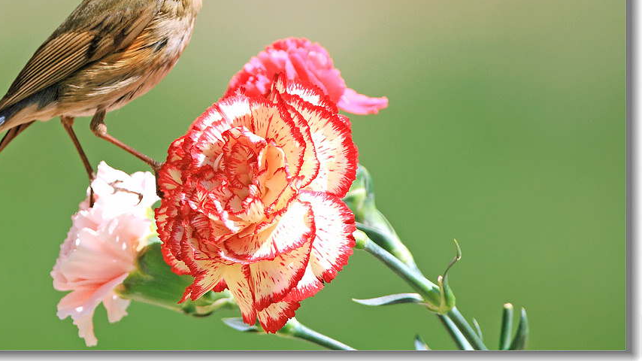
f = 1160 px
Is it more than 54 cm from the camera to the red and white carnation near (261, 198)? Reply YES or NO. NO.
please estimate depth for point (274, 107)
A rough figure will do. 30 cm.
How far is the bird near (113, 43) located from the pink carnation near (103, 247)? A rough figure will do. 10 cm.
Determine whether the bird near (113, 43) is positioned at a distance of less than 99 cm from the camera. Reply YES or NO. YES.
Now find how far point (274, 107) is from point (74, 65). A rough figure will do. 12 cm.
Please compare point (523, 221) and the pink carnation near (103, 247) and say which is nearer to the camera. The pink carnation near (103, 247).
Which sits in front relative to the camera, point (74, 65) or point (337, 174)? Point (337, 174).
